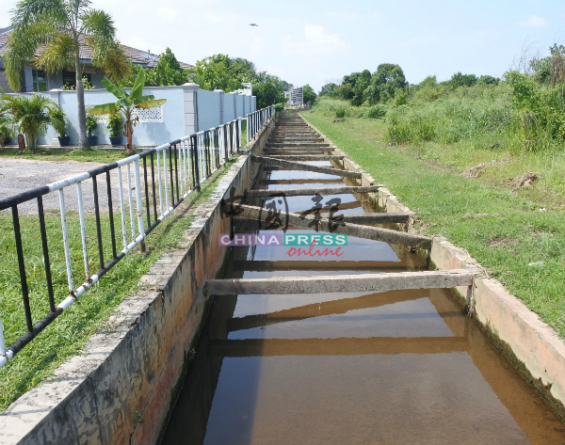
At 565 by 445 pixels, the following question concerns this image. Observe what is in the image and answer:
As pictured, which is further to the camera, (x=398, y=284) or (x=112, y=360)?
(x=398, y=284)

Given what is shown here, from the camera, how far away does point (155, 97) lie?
14062mm

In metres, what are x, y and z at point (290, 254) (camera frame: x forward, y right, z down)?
(6.50, 0.11, 0.45)

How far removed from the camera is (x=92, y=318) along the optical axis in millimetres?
2781

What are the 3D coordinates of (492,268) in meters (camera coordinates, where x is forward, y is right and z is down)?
(4.37, 1.97, 0.43)

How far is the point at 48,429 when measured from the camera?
6.04 ft

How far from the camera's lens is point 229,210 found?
6.31 meters

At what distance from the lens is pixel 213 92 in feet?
55.2

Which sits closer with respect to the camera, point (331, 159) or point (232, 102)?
point (331, 159)

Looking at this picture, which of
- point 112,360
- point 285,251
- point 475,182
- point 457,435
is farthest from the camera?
point 475,182

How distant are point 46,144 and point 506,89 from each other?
13.4 metres

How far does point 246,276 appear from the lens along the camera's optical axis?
5.91 m

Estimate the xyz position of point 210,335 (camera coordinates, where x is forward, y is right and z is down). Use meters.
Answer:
(4.48, -0.69, 1.09)

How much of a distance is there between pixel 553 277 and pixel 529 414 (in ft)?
4.32

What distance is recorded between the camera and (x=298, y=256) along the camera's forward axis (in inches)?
252

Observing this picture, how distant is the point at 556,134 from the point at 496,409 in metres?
8.35

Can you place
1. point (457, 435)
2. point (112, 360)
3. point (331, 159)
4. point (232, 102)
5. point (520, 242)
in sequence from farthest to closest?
point (232, 102), point (331, 159), point (520, 242), point (457, 435), point (112, 360)

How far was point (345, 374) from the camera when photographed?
12.3 feet

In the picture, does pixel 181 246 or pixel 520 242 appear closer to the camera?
pixel 181 246

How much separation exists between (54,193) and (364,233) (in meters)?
4.75

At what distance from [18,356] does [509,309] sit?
344 centimetres

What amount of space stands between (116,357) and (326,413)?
156cm

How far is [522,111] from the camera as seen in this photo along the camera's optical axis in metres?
10.3
